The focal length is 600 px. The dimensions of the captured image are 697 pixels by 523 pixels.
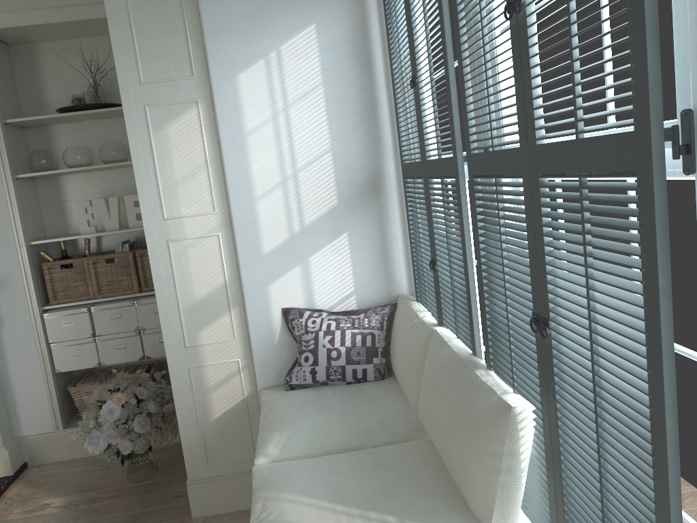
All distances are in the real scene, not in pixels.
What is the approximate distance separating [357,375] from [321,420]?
16.1 inches

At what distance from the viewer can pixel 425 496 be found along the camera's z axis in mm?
1694

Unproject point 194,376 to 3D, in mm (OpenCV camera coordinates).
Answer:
(-734, 550, 2875)

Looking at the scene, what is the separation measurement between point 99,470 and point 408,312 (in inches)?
89.0

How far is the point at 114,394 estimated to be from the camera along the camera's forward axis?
3.28 metres

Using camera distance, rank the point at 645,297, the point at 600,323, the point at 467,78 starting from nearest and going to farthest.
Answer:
1. the point at 645,297
2. the point at 600,323
3. the point at 467,78

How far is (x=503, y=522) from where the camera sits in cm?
148

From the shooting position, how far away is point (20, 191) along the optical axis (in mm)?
3726

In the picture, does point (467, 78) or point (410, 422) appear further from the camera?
point (410, 422)

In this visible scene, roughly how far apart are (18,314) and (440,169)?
2.95 metres

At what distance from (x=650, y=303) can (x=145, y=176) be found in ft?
7.63

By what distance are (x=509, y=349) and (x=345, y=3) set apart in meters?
1.83

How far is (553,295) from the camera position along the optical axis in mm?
1268

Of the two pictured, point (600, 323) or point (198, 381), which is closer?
point (600, 323)

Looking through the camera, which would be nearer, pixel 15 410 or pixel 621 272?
pixel 621 272

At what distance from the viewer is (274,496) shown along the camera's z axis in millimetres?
1826

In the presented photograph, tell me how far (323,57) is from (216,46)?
47 cm

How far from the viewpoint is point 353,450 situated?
2.14 meters

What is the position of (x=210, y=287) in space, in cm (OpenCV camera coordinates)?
(-65, 12, 283)

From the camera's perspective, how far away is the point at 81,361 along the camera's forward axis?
3.73 meters

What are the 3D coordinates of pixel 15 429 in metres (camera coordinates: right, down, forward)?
(-2.08, 1.05, 3.78)

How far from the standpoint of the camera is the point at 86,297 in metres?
3.79

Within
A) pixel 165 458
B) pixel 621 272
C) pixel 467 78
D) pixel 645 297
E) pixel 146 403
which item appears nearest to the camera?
pixel 645 297
